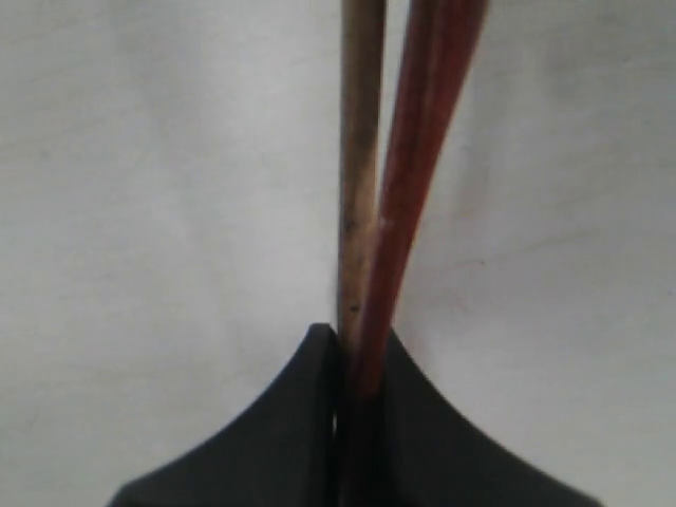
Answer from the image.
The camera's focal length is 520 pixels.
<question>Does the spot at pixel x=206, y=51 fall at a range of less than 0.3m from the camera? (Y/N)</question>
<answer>Y</answer>
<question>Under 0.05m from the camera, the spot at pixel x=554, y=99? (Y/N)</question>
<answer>N</answer>
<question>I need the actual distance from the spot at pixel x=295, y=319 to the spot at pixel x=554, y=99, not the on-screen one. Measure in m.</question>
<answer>0.080m</answer>
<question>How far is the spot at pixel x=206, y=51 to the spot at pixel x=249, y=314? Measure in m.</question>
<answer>0.066m</answer>
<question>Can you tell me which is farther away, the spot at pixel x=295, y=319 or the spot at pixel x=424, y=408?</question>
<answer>the spot at pixel x=295, y=319</answer>
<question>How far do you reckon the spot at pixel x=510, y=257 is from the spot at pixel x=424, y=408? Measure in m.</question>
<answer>0.051m</answer>
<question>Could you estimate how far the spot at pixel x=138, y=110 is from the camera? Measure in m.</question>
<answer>0.122m</answer>
